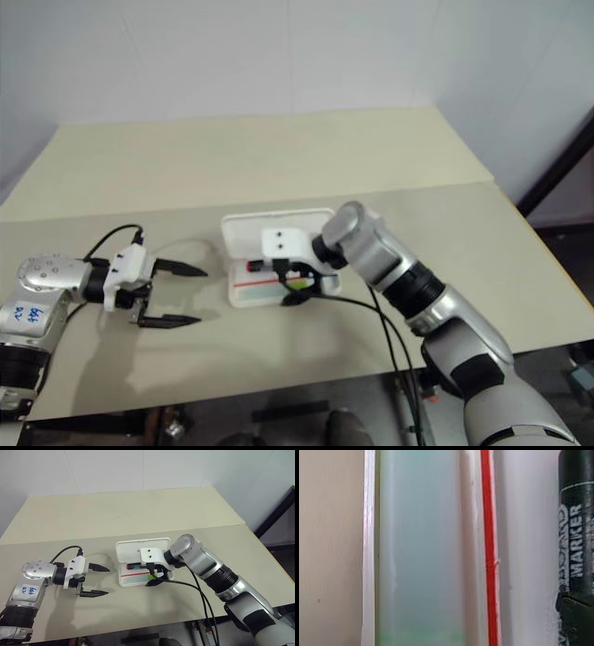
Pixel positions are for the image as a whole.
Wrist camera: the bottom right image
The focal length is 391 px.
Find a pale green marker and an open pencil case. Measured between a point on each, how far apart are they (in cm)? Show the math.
Pale green marker: at (421, 603), depth ≈ 12.5 cm
Open pencil case: at (373, 535), depth ≈ 12.7 cm
Offset in the image plane ≈ 2.7 cm
Depth offset = 12.7 - 12.5 = 0.2 cm
Straight-line distance = √(offset in the image plane² + depth offset²) = √(2.7² + 0.2²) = 2.7 cm
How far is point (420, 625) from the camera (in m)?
0.122
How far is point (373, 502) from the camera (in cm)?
12.9
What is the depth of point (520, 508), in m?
0.137
